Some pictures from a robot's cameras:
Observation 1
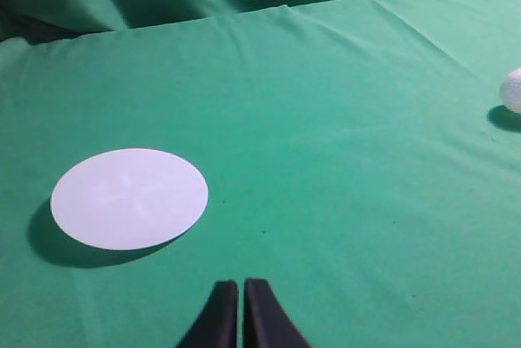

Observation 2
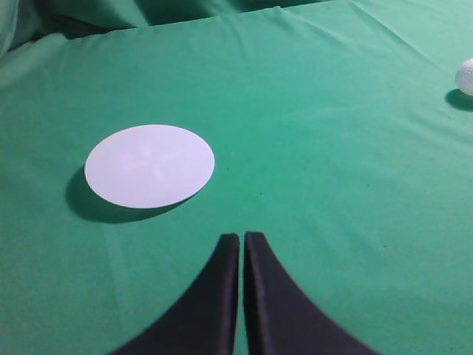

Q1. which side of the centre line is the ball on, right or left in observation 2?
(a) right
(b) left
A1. (a)

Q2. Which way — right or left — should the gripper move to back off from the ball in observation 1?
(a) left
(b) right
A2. (a)

